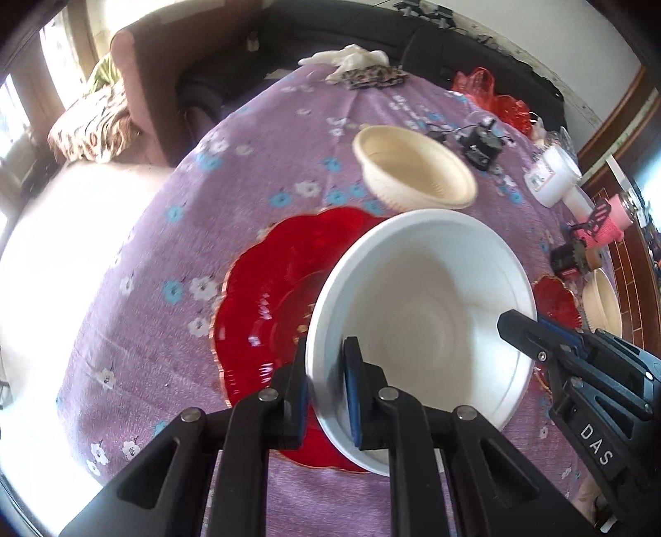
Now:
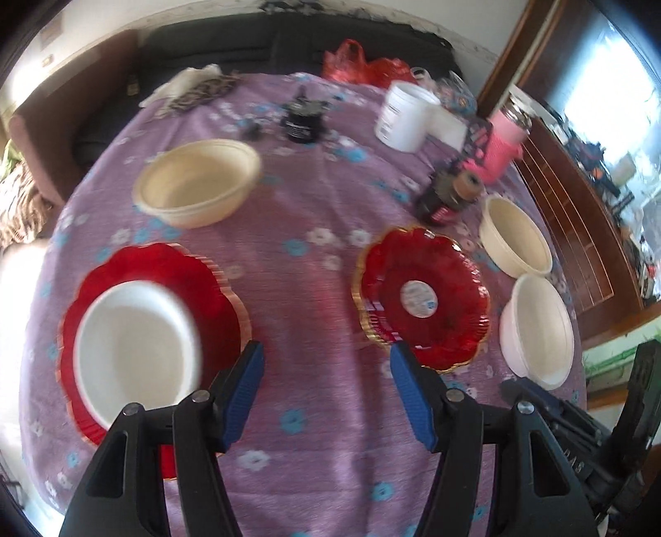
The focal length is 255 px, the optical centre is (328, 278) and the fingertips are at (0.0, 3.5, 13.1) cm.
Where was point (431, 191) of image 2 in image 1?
[568, 253]
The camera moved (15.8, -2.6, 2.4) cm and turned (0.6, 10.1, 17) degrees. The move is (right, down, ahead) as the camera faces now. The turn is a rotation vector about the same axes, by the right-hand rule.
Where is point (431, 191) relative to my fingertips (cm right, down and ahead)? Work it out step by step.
Same point in image 1: (568, 253)
Lens distortion: too large to triangulate
Depth by eye ~ 28.3 cm
Right of the camera ~ 12.8 cm
Down from the camera ~ -10.8 cm
From the fingertips = (right, down, depth) - fingertips = (12.8, -10.8, 28.3) - (0.0, 3.5, 13.1) = (12.8, -14.3, 15.2) cm
Between the fingers? no
